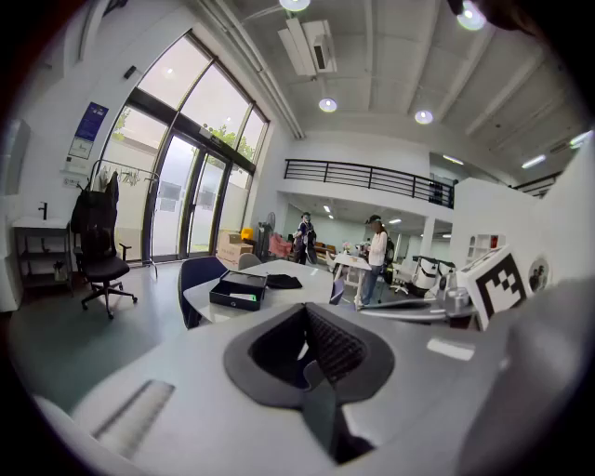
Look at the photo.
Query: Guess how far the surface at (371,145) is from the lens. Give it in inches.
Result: about 143.9 inches
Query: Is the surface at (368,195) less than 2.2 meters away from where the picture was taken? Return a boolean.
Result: false
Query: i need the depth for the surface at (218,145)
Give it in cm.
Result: about 245.3 centimeters
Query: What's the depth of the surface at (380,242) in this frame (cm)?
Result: about 195.5 centimeters
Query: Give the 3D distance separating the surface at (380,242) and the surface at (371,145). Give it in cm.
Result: about 355.4 centimeters
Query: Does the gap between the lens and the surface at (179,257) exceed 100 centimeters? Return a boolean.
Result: true
